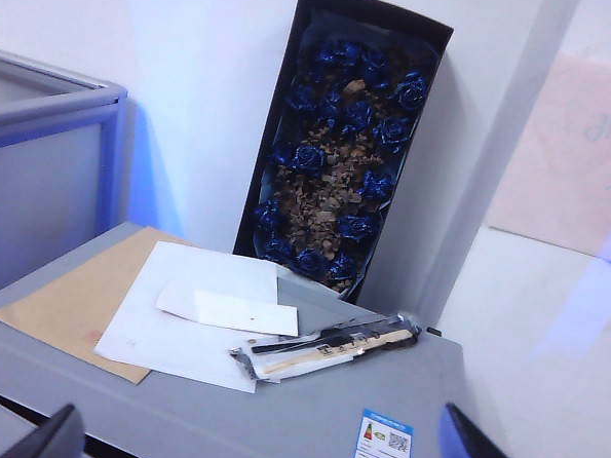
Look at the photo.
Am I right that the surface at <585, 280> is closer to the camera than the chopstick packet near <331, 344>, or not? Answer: Nope.
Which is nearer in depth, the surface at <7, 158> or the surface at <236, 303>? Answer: The surface at <236, 303>.
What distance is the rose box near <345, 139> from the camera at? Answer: 0.704 m.
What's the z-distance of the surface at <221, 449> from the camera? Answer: 0.344 m.
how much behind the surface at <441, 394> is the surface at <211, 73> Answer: 0.335 m.
